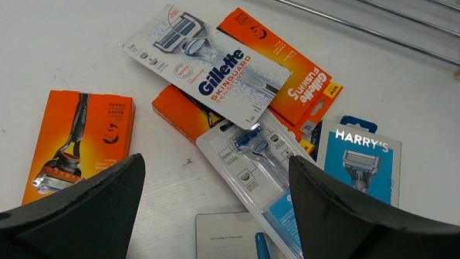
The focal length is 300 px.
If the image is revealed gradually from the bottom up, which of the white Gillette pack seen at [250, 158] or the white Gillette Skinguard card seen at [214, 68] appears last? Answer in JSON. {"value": "the white Gillette Skinguard card"}
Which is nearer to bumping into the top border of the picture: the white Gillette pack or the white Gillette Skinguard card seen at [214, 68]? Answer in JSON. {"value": "the white Gillette Skinguard card"}
